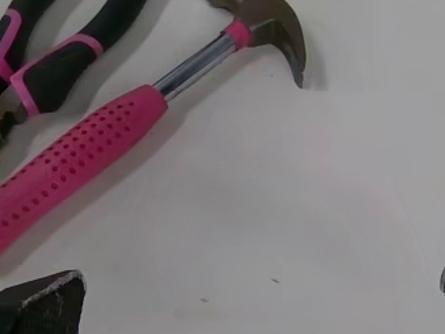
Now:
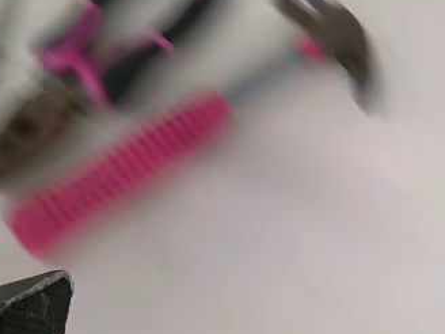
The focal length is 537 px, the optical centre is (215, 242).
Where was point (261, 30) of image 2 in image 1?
[192, 24]
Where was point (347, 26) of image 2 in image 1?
[274, 4]
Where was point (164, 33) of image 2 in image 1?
[94, 34]
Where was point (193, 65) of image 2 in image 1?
[125, 64]
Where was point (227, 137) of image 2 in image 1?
[165, 129]
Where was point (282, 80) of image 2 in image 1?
[216, 68]
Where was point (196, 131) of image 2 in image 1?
[130, 124]
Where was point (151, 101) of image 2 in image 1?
[85, 103]
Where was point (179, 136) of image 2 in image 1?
[114, 131]
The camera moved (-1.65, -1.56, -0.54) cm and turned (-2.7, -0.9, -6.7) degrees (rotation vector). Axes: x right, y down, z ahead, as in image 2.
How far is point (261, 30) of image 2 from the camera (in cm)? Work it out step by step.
In image 1: (192, 24)
Lens distortion: small
Without the rotation = (192, 24) rotated by (2.7, 0.9, 6.7) degrees = (228, -7)
Disparity in y = -7 - 30 = -37 px
Pixels from centre = -7 - 242 = -249 px
Depth = (focal length * move down - pixels from centre * move ahead) / disparity = (537 * (-1.56) - (-249) * (-0.54)) / (-37) = (-837.72 - 134.46) / (-37) = -972.18 / (-37) = 26.3 cm
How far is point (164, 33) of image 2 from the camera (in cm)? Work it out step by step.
In image 1: (94, 34)
Lens distortion: small
Without the rotation = (94, 34) rotated by (2.7, 0.9, 6.7) degrees = (127, -7)
Disparity in y = -7 - 33 = -40 px
Pixels from centre = -7 - 242 = -249 px
Depth = (focal length * move down - pixels from centre * move ahead) / disparity = (537 * (-1.56) - (-249) * (-0.54)) / (-40) = (-837.72 - 134.46) / (-40) = -972.18 / (-40) = 24.3 cm
